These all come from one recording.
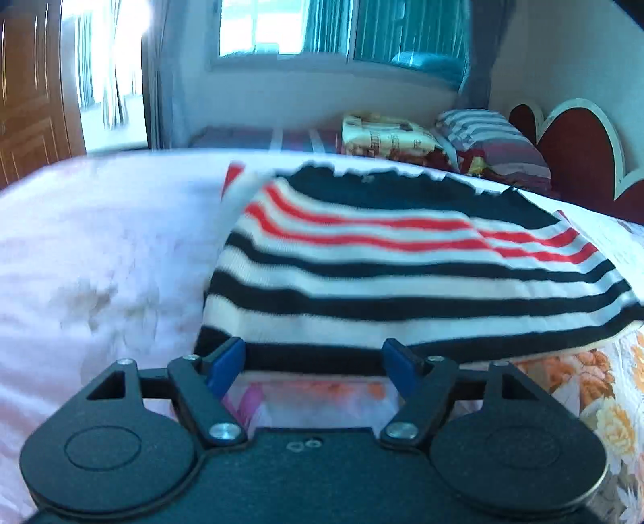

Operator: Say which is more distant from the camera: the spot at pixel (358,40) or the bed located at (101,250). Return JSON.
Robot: {"value": "spot at pixel (358,40)"}
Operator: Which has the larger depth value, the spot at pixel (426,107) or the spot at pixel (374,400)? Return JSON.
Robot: {"value": "spot at pixel (426,107)"}
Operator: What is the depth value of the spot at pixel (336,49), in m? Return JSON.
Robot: {"value_m": 1.44}
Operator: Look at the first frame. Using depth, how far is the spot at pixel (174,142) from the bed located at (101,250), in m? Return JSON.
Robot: {"value_m": 1.55}
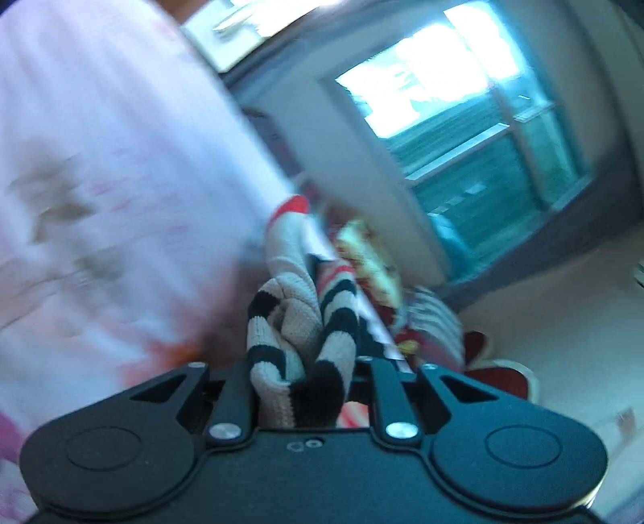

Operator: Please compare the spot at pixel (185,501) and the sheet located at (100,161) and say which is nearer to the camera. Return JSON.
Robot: {"value": "spot at pixel (185,501)"}
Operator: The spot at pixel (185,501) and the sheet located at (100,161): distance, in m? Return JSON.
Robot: {"value_m": 0.18}
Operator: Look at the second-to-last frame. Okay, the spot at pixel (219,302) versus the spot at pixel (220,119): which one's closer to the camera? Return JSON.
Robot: {"value": "spot at pixel (219,302)"}
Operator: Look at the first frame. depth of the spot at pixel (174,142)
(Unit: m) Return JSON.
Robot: {"value_m": 1.43}
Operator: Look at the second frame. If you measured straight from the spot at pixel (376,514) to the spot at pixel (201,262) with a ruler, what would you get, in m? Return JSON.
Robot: {"value_m": 0.17}
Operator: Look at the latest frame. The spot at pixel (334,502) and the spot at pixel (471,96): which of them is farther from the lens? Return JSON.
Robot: {"value": "spot at pixel (471,96)"}
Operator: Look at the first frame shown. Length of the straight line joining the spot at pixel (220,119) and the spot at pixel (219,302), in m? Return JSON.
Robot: {"value_m": 1.73}
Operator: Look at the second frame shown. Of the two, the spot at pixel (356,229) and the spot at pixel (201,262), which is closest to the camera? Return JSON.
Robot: {"value": "spot at pixel (201,262)"}
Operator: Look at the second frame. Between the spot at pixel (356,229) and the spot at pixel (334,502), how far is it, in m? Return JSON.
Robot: {"value_m": 1.41}
